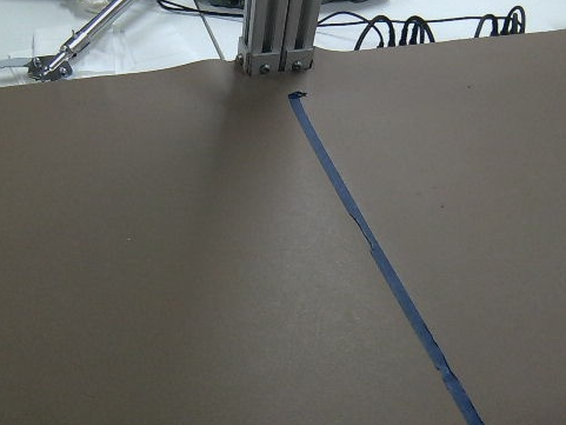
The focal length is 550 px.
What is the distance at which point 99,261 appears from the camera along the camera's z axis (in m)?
0.37

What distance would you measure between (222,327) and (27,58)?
0.48 metres

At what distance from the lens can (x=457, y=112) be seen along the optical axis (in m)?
0.53

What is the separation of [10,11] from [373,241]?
0.59 m

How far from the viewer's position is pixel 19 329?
330mm

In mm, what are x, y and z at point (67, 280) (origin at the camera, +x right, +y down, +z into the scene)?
(-141, 45, 356)

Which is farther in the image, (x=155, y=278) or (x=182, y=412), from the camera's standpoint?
(x=155, y=278)

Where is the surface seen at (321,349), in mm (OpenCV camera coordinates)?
(25, 87, 347)

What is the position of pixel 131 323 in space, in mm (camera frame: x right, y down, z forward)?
(-96, 70, 342)

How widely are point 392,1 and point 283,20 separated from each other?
1.453 ft

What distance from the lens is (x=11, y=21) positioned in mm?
699

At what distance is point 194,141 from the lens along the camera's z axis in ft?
1.49

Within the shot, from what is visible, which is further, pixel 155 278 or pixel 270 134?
pixel 270 134

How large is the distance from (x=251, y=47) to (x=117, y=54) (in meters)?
0.26

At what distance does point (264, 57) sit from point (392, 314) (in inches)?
10.36

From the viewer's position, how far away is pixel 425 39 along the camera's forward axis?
26.04 inches

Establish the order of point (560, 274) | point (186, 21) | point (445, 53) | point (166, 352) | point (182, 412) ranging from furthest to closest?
point (186, 21)
point (445, 53)
point (560, 274)
point (166, 352)
point (182, 412)

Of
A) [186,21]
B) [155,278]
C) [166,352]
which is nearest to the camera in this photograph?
[166,352]

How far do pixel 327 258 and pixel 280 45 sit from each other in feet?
0.70

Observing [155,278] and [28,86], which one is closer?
[155,278]

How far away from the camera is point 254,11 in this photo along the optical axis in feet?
1.53

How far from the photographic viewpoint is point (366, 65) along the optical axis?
558 millimetres

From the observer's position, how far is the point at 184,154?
1.458 ft
